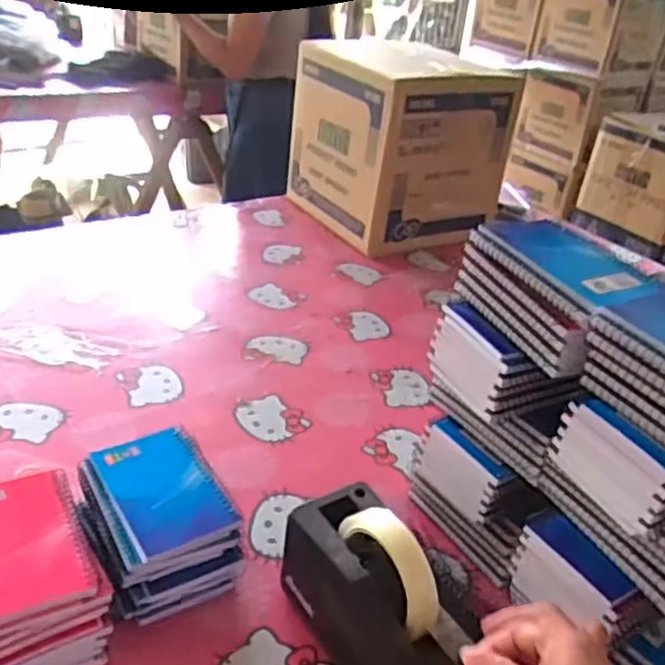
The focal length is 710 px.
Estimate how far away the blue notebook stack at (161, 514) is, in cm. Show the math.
Edges: (129, 441), (196, 604)
Actual span ≈ 15.0 cm
Span in the image = sqrt((196 - 129)^2 + (604 - 441)^2) = 176 px
Depth = focal length * actual span / span in the image = 710 * 15.0 / 176 = 60.5 cm
